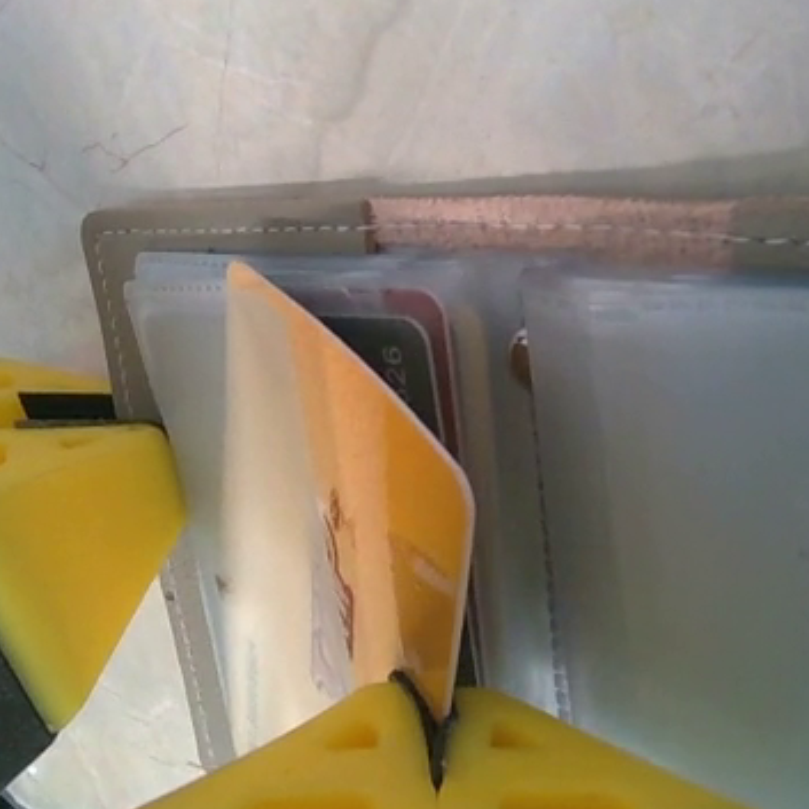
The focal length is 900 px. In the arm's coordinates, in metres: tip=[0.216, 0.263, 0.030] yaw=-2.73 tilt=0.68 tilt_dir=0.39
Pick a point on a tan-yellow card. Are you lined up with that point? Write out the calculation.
Tan-yellow card: pixel (354, 503)
Where the gripper would land if it went straight down: (534, 646)
Gap right in the image ≈ -0.018 m
Gap up in the image ≈ 0.018 m
Image right, in the arm's axes = (cos(yaw), sin(yaw)) = (cos(-2.73), sin(-2.73)) = (-0.916, -0.400)
Image up, in the arm's axes = (-sin(yaw), cos(yaw)) = (0.400, -0.916)
Move = gap right × image right + gap up × image up = -0.018 × (-0.916, -0.400) + 0.018 × (0.400, -0.916) = (0.024, -0.009) m
Goal = tip + move = (0.216, 0.263) + (0.024, -0.009) = (0.240, 0.254) m
Length of the move = √(0.024² + (-0.009)²) = 0.026 m
Lined up (within 0.02 m)? 0.026 ≥ 0.02, so no
